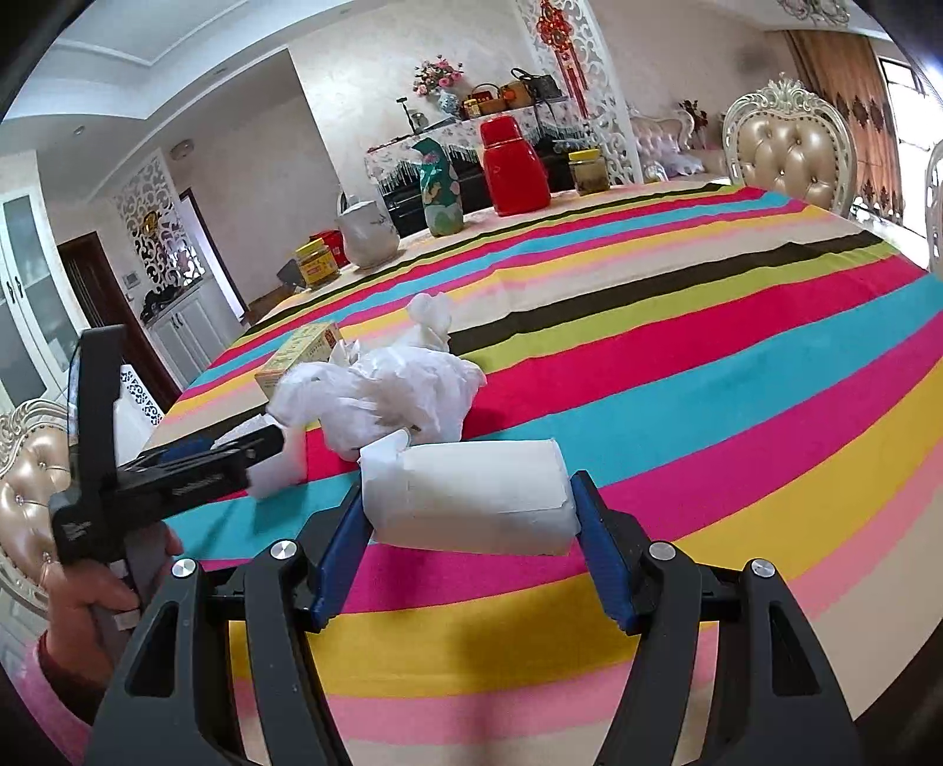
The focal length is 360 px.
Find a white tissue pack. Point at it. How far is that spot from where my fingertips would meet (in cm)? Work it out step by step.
Where the fingertips would meet: pixel (477, 489), depth ≈ 12.9 cm
White tissue pack: pixel (466, 495), depth ≈ 10.4 cm
Ahead = object depth − fingertip depth = 10.4 − 12.9 = -2.5 cm
Right of the fingertips ≈ -0.4 cm
Down from the fingertips ≈ -0.5 cm
Straight-line distance = √(ahead² + right² + down²) = √((-2.5)² + (-0.4)² + (-0.5)²) = 2.6 cm
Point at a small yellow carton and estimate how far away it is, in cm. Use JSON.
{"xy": [312, 342], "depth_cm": 33.7}
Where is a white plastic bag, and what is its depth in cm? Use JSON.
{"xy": [411, 384], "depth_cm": 19.6}
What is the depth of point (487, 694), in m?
0.105
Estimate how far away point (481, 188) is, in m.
2.139
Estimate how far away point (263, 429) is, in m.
0.200
